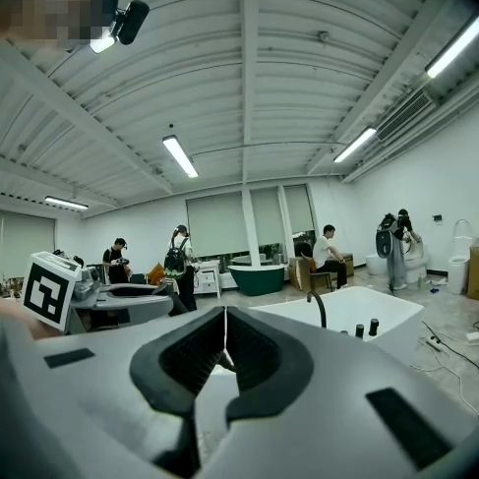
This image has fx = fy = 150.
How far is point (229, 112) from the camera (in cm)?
162.8
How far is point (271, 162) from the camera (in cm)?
305.7
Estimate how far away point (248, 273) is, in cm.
284.4
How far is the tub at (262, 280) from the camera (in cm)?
309.5
